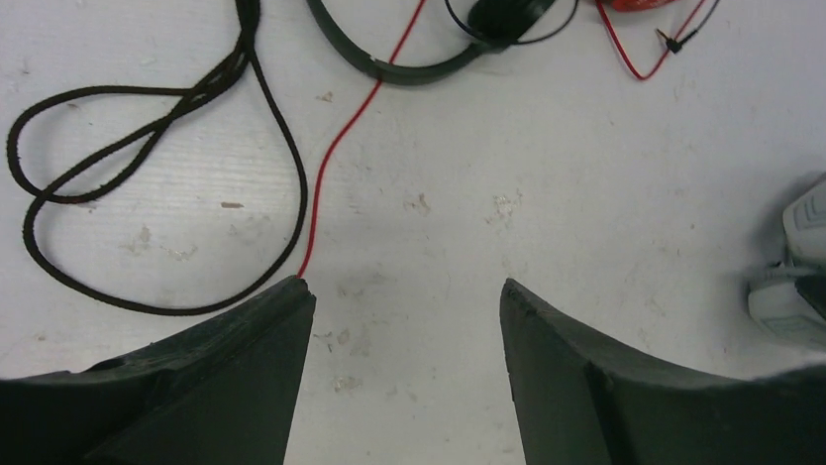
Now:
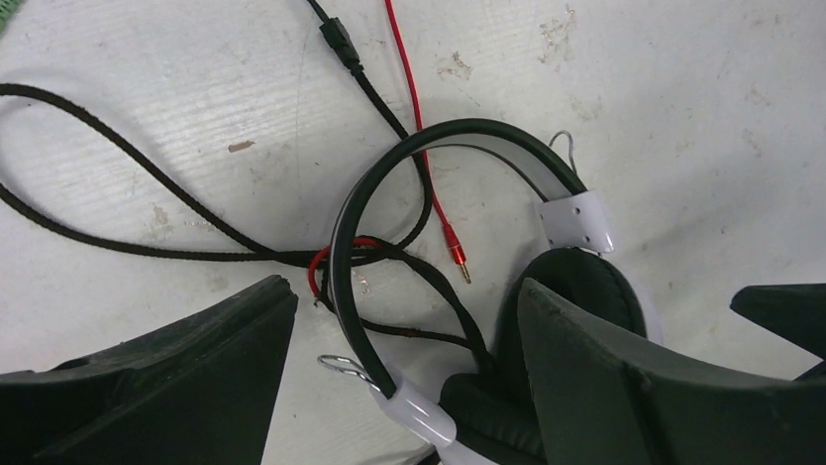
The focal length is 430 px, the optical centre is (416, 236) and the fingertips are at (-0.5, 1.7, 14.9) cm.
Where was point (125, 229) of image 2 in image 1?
[112, 235]
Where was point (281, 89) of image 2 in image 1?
[281, 176]
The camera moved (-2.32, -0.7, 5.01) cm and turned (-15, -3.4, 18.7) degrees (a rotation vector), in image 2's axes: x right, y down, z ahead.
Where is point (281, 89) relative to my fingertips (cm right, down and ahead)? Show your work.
In image 1: (281, 176)
Lens distortion: small
Without the rotation = (281, 176) rotated by (15, 3.4, -18.7) degrees = (270, 105)
Shift in y = 105 - 89 = 16 px
Pixels from centre = 105 - 236 = -131 px
Depth = (focal length × move down - pixels from centre × move ahead) / shift = (430 × (-0.7) - (-131) × 5.01) / 16 = (-301 - (-656.31)) / 16 = 355.31 / 16 = 22.2 cm
Right of the camera = (x - centre x) × depth / focal length = (281 - 416) × 22.2 / 430 = -7.0 cm
Down from the camera = (y - centre y) × depth / focal length = (89 - 236) × 22.2 / 430 = -7.6 cm
Offset = (right, down, depth) - fingertips = (-7.0, -7.6, 22.2) - (-0.5, 1.7, 14.9) = (-6.5, -9.3, 7.3) cm
Is that point where the fingertips would close? no
